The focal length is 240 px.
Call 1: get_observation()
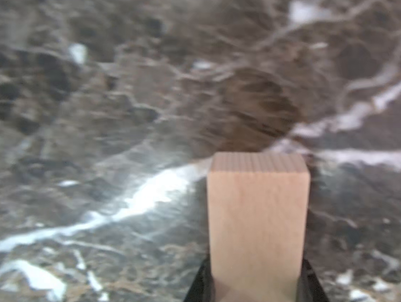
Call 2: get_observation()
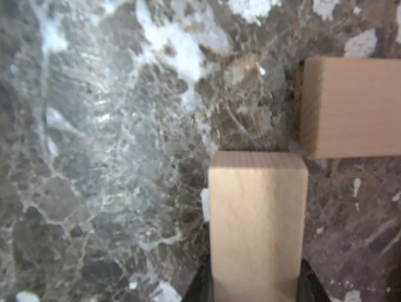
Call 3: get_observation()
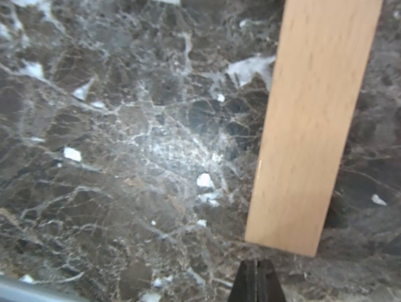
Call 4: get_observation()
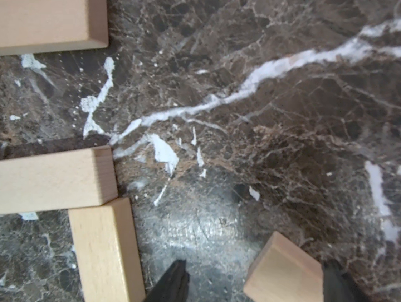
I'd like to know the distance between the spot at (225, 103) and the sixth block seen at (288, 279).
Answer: roughly 86 mm
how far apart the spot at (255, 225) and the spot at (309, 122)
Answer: roughly 59 mm
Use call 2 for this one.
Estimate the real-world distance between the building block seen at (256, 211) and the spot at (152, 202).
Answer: roughly 38 mm
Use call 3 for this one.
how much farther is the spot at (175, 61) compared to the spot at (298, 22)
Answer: roughly 31 mm
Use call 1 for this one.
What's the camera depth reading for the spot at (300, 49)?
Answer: roughly 64 mm
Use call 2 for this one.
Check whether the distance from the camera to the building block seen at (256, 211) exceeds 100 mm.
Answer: no
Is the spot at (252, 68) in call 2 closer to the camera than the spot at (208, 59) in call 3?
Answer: yes
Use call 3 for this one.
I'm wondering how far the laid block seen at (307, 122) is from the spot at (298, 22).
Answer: roughly 31 mm
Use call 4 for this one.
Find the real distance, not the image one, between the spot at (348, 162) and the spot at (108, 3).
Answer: roughly 151 mm
